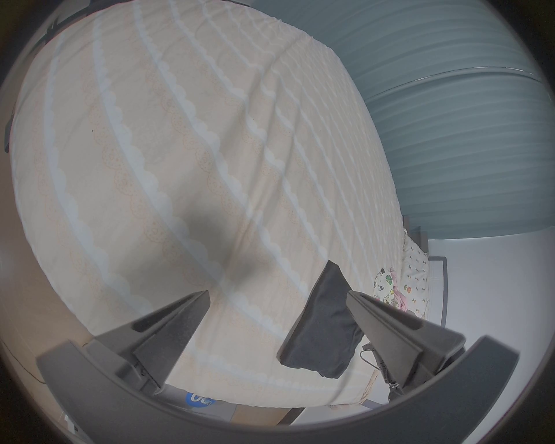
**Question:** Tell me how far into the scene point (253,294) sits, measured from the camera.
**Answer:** Close to 171 mm.

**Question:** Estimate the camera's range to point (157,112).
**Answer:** Approximately 107 mm.

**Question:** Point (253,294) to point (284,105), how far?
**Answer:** Looks like 305 mm.

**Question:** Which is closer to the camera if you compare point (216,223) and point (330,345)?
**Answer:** Point (216,223) is closer.

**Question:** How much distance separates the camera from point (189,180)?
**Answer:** Approximately 132 mm.

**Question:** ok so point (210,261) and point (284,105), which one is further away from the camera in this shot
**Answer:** It's point (284,105).

